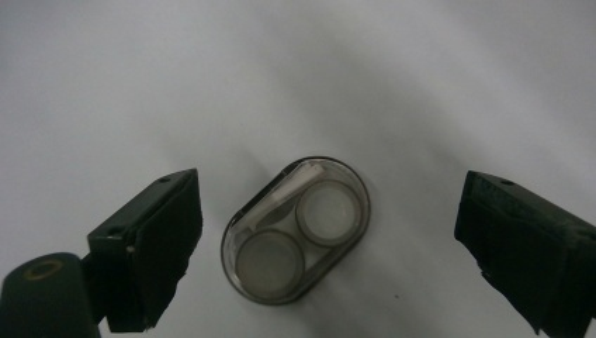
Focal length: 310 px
**Report the depth value at point [121, 126]. Tell me briefly.**
Around 13.8 centimeters.

**Give the depth of point [191, 313] relative to the camera. Tell me briefly.**
Approximately 12.9 centimeters.

**Along the viewing direction, how far away is point [55, 220]? Answer in a sentence.**
The depth is 13.3 centimeters.

**Please report the distance between the lens and point [135, 321]. Answer in a sentence.**
That's 6.5 centimeters.

